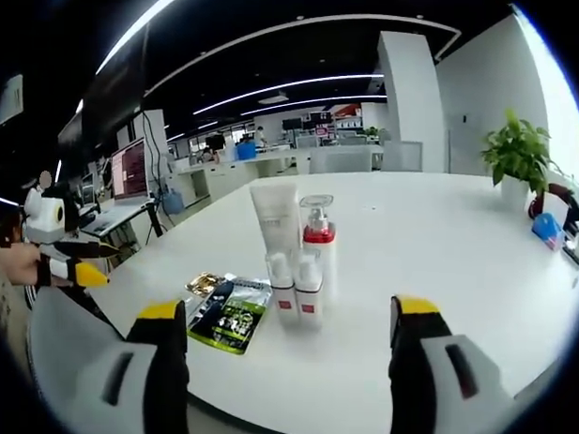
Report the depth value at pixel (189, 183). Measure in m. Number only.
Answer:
3.46
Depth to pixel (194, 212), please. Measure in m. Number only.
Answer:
3.14
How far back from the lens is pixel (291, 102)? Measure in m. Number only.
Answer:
4.94
